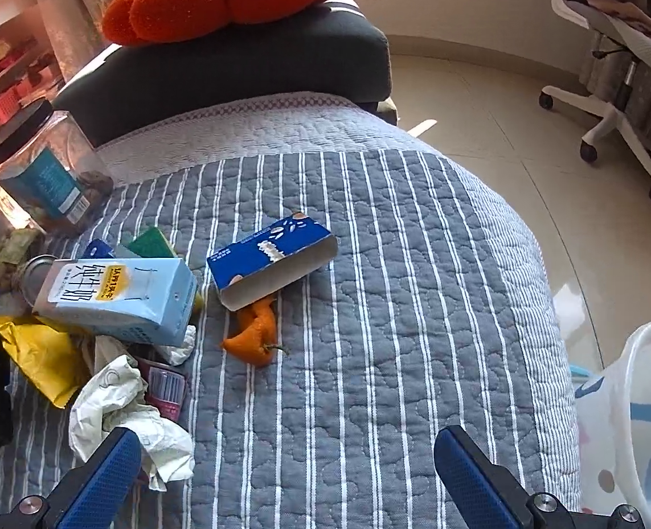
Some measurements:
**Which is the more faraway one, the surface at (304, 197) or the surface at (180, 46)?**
surface at (180, 46)

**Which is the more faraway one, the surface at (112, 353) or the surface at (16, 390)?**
surface at (16, 390)

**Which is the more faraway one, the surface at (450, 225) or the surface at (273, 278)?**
surface at (450, 225)

